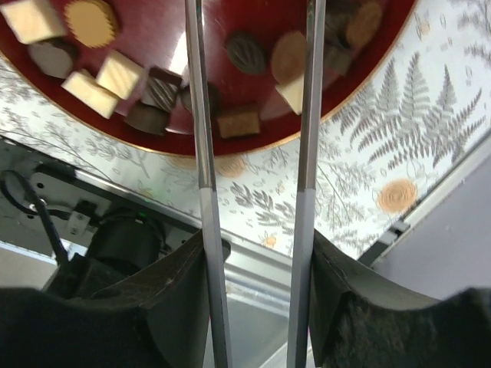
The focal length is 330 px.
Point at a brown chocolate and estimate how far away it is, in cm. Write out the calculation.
Location: (238, 120)
Endpoints: (218, 125), (259, 118)
Size in pixels = √((259 - 218)² + (125 - 118)²) = 42 px
Actual size ≈ 3.3 cm
Distance from the camera = focal length · actual size / size in pixels = 330 · 3.3 / 42 = 25.9 cm
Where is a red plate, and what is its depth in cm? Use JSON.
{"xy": [150, 40], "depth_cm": 24.1}
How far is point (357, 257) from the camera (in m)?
0.39
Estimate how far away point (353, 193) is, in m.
0.34
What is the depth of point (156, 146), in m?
0.26
